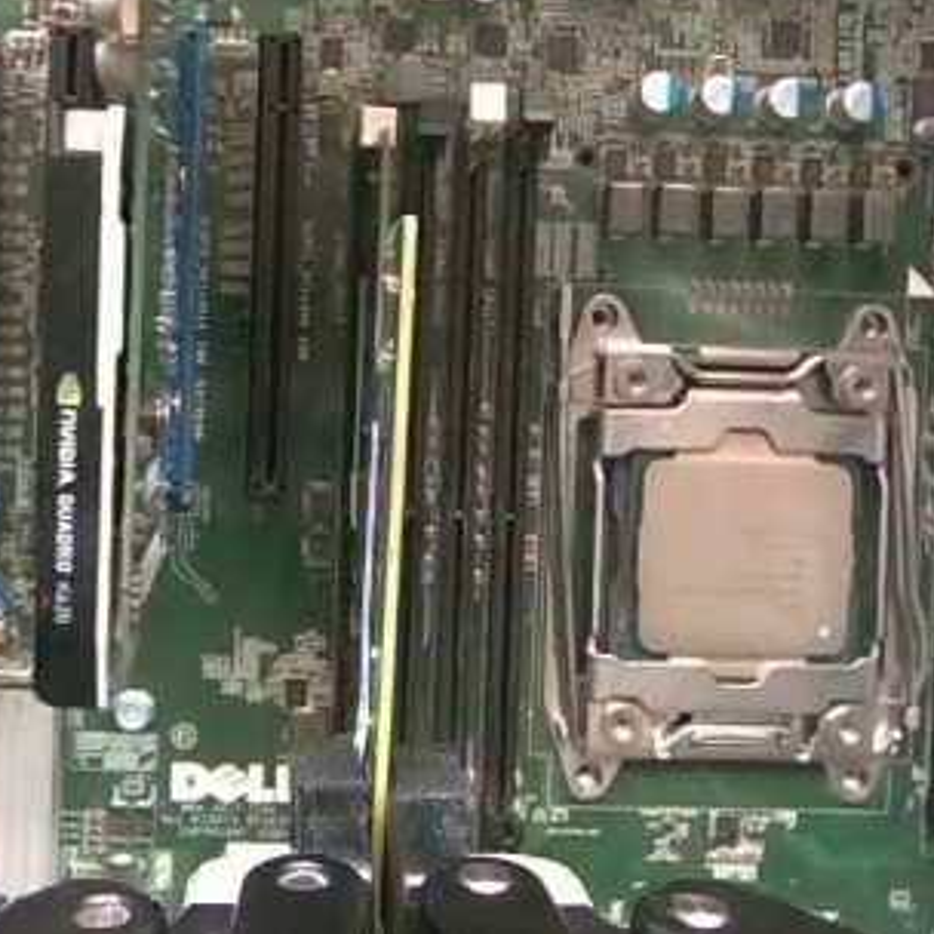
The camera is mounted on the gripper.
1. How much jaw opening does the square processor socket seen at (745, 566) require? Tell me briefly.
The span of the square processor socket seen at (745, 566) from edge to edge is 45mm.
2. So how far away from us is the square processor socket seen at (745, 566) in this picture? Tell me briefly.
The z-distance from the camera to the square processor socket seen at (745, 566) is 243mm.
